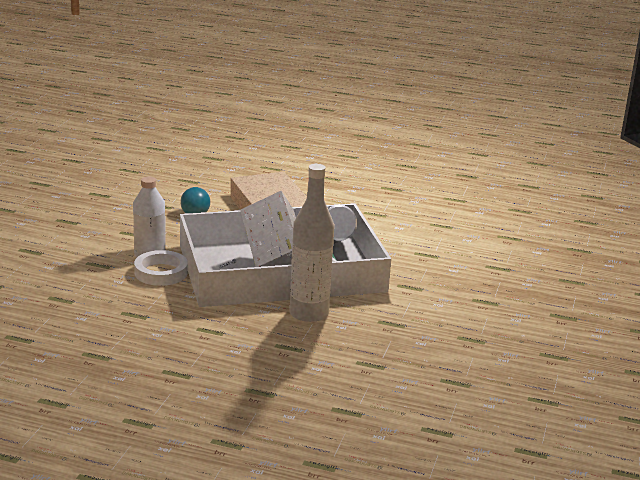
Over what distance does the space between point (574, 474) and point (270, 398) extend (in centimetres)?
51.1

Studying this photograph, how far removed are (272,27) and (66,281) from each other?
1.87 metres

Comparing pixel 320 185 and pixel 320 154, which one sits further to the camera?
pixel 320 154

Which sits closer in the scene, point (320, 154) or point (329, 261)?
point (329, 261)

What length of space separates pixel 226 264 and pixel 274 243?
0.15 m

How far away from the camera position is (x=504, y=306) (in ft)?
7.36

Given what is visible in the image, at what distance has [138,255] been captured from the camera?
233.9cm

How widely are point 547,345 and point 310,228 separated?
19.42 inches

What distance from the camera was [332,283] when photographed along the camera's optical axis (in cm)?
223.1

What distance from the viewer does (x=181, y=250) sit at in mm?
2385

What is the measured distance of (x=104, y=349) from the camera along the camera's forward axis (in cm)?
203.0

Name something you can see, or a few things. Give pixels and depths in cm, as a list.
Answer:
- ball (195, 200): 249.3 cm
- box (270, 230): 225.0 cm

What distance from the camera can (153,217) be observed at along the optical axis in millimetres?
2296

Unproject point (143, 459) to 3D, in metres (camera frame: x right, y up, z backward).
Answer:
(-0.272, -0.338, -1.757)

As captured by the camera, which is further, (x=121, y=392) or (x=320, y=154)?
(x=320, y=154)

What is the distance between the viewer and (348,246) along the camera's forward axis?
2436 mm

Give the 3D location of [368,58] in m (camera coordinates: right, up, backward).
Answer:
(0.155, 0.579, -3.640)

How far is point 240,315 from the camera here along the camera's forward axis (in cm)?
216.1
